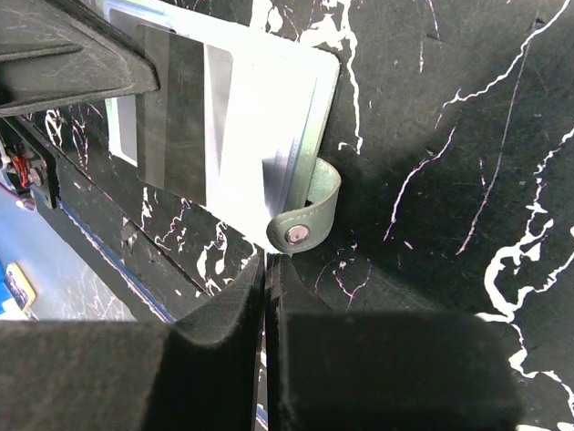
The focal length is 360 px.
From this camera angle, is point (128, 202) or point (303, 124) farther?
point (128, 202)

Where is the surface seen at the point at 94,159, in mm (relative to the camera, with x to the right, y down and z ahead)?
(-157, -45, 290)

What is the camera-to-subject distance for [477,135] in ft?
0.39

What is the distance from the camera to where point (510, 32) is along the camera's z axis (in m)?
0.10

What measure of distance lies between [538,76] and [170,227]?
22.4cm

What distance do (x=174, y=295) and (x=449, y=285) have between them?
0.739ft

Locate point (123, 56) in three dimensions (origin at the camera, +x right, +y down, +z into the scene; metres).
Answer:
(-0.076, -0.074, 0.167)

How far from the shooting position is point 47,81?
169 mm

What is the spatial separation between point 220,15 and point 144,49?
44 mm

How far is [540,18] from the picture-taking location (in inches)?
3.85

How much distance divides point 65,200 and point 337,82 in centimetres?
34.6

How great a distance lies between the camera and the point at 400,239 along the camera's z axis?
0.15 m

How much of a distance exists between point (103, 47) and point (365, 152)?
12.9cm

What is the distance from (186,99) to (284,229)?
8.8 cm

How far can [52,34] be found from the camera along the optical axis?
15.9 cm

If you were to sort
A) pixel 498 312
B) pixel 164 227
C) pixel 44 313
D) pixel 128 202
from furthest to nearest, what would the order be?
1. pixel 44 313
2. pixel 128 202
3. pixel 164 227
4. pixel 498 312

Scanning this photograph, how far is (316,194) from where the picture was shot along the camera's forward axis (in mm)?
163

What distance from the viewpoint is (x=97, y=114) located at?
0.26 meters

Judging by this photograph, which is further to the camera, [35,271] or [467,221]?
[35,271]

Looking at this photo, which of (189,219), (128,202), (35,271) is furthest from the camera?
(35,271)

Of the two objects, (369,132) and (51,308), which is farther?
(51,308)

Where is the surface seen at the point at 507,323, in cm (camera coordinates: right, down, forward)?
(8.4, 4.1, 13.5)

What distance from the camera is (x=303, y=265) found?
0.19 metres
